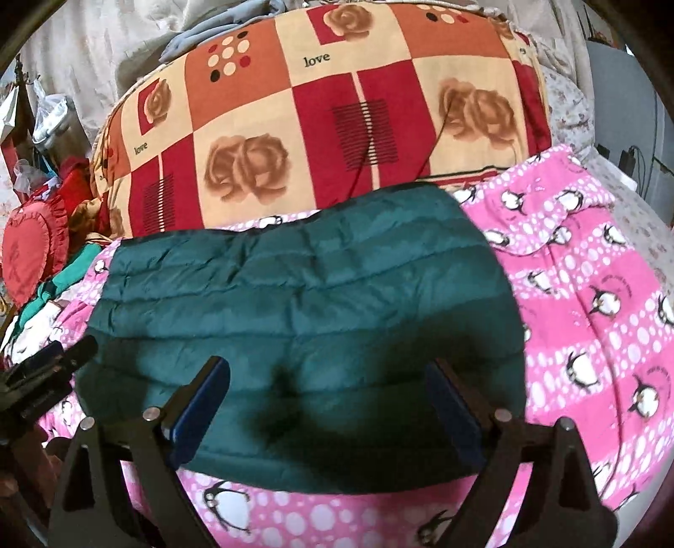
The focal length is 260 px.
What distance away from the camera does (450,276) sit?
173 millimetres

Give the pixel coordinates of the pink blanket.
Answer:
[590,316]

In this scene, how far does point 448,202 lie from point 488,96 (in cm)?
40.5

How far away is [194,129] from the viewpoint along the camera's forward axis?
1.546 ft

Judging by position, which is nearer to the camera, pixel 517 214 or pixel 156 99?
pixel 517 214

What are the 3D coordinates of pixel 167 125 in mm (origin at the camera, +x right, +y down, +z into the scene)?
(-404, -416, 472)

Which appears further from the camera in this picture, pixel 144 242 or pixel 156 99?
pixel 156 99

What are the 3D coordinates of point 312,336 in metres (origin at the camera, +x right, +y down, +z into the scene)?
(-0.009, 0.033, 0.178)

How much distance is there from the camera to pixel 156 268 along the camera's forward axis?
0.804 feet

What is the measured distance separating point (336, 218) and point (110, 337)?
0.29m

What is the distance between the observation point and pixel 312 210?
0.48 m

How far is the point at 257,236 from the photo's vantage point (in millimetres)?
264

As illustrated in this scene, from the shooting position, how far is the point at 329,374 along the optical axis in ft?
0.52

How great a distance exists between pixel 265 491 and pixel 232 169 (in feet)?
1.80

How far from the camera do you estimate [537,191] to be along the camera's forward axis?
1.021 ft

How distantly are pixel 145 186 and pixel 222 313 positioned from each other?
2.053ft

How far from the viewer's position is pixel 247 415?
0.15 m

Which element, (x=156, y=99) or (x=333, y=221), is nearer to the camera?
(x=333, y=221)
